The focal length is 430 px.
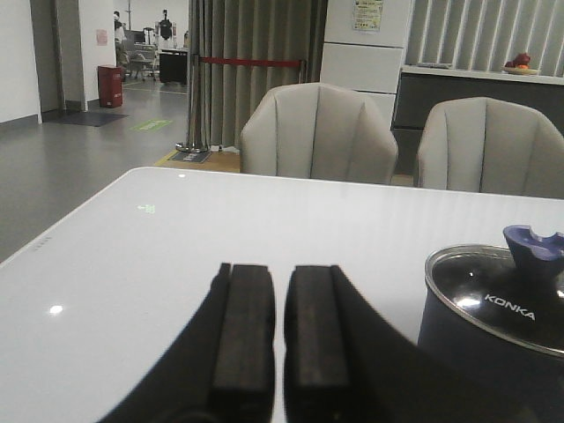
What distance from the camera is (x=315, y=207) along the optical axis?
2.516 ft

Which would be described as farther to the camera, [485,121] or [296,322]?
[485,121]

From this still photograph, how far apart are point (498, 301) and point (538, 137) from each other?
1.18 meters

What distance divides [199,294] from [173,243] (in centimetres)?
13.0

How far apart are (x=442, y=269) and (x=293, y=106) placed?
1.04 metres

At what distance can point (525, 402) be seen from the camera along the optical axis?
0.31m

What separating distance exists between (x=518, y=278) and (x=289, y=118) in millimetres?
1073

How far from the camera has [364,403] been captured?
71 mm

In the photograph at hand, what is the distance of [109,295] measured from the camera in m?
0.47

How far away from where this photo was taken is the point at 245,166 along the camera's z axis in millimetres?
1303

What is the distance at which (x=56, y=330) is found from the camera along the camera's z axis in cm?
41.1

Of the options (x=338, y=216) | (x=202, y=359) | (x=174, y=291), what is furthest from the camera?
(x=338, y=216)

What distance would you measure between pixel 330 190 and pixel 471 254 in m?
0.45

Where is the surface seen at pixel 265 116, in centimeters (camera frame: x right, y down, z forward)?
(-5.2, -22.9, 131.9)

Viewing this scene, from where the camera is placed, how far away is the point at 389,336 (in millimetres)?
83

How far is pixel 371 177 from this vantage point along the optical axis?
51.94 inches

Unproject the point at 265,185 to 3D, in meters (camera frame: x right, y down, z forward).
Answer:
(-0.034, -0.012, 0.856)

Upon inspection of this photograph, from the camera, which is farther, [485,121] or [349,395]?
[485,121]

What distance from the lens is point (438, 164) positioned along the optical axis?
1.30 m

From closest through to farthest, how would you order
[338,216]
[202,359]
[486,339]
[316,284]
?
[202,359] → [316,284] → [486,339] → [338,216]

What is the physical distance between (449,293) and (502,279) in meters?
0.05

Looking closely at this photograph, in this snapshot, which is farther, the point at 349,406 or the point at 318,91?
the point at 318,91

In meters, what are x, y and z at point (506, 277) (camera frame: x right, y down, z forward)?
(0.183, 0.070, 0.357)
